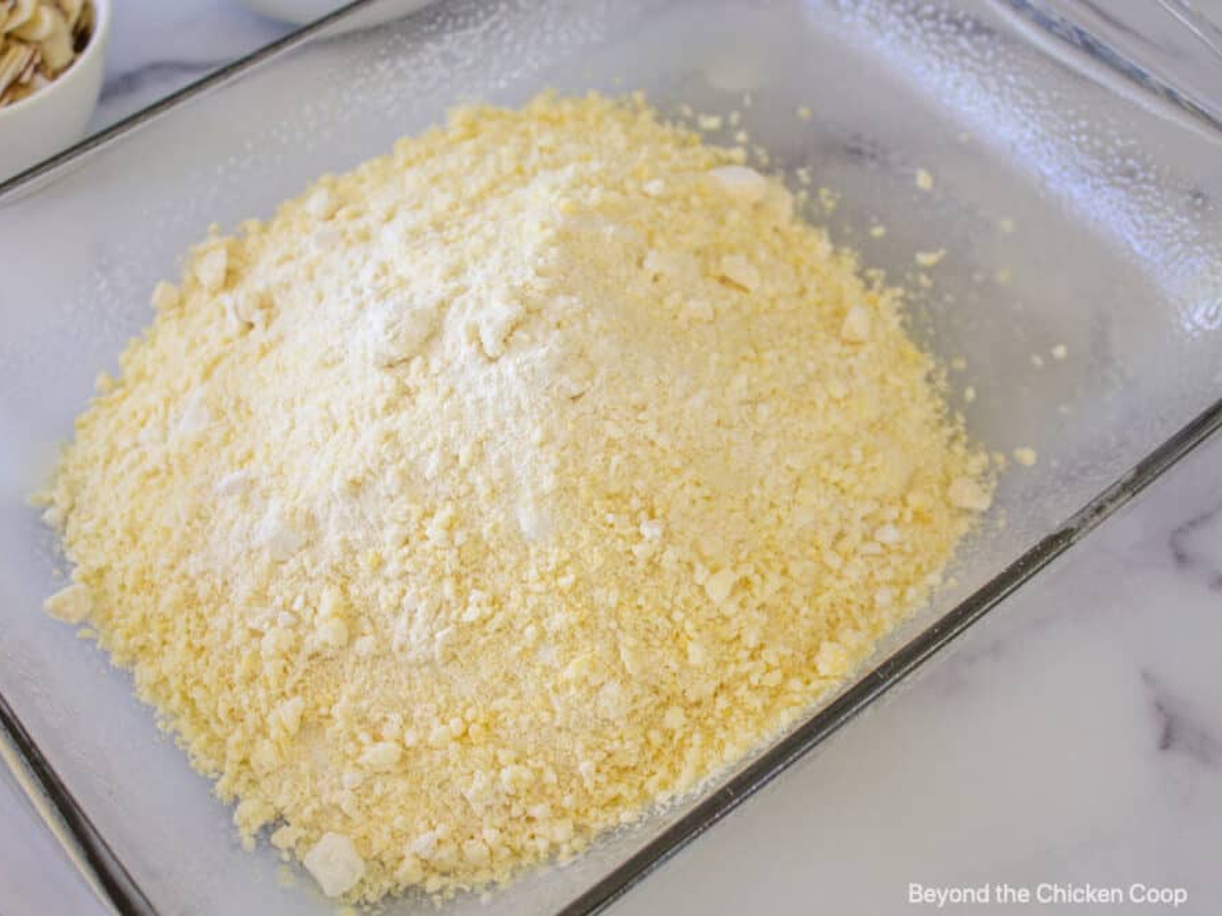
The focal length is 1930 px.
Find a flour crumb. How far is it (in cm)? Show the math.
Position in the image: (505, 489)
Edges: (102, 644), (908, 341)
Size in pixels = sqrt((908 - 102)^2 + (644 - 341)^2) = 861 px
Actual size ≈ 22.0 cm
Depth = focal length * actual size / size in pixels = 1930 * 22.0 / 861 = 49.3 cm
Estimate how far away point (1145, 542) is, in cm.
54.9
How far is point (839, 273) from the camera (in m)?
0.562
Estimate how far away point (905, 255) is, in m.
0.577
